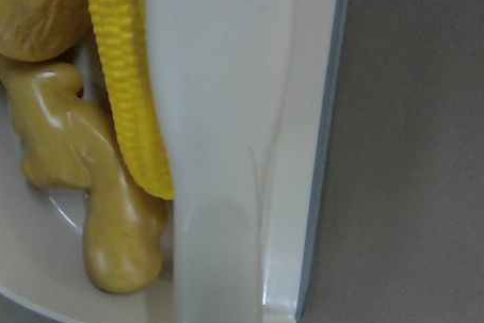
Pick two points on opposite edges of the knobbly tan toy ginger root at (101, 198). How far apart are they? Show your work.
Actual size ~ 10.8 cm
Edges: (12, 60), (153, 279)
Apparent size = sqrt((153 - 12)**2 + (279 - 60)**2) = 260 px
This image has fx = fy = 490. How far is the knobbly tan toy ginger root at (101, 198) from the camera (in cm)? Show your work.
Depth = focal length * actual size / apparent size = 490 * 10.8 / 260 = 20.4 cm
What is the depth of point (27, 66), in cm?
20.4
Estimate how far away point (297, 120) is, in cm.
21.1
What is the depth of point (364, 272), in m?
0.213
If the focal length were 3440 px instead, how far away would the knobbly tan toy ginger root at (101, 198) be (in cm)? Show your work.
Depth = focal length * actual size / apparent size = 3440 * 10.8 / 260 = 142.9 cm
